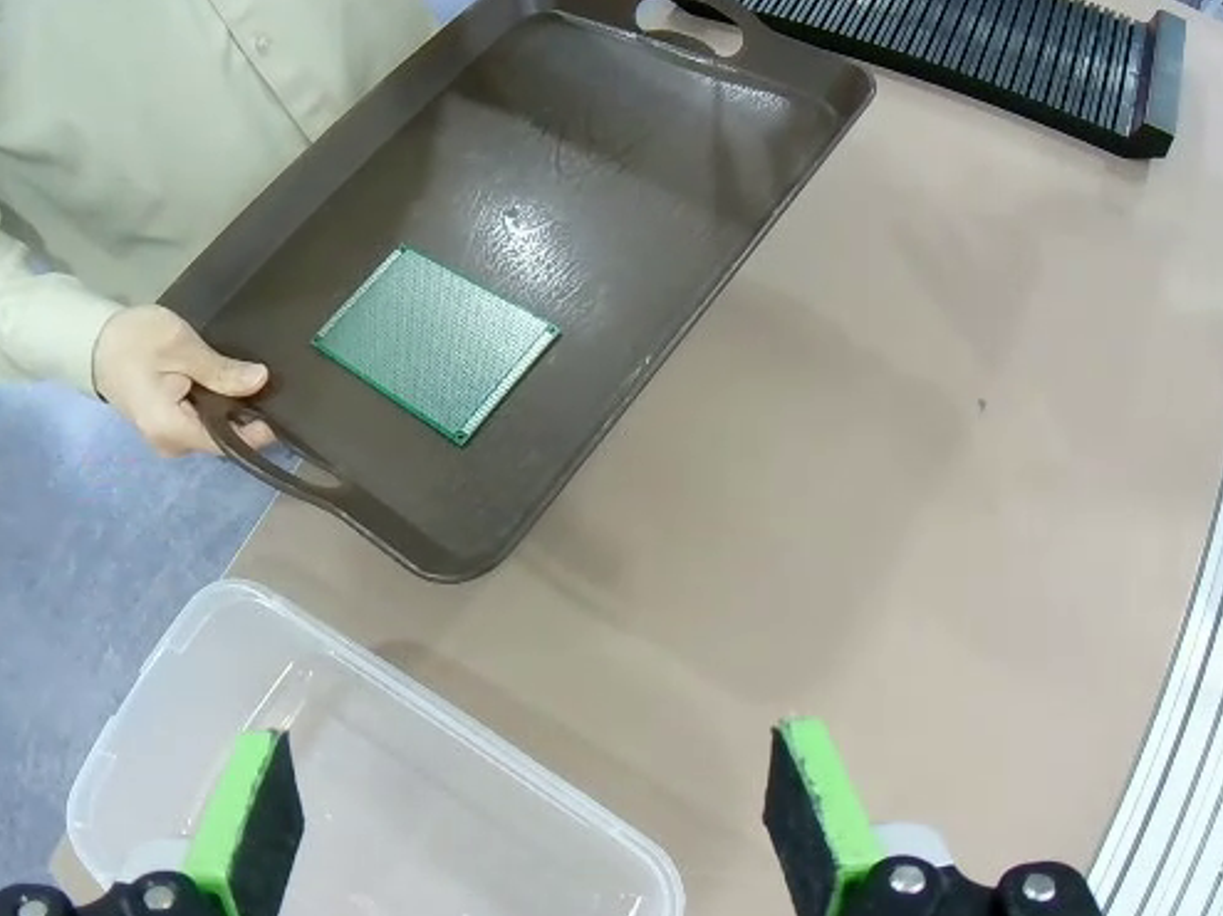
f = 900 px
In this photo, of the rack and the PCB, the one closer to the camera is the PCB.
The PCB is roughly 3 in across.
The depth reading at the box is 20 in.
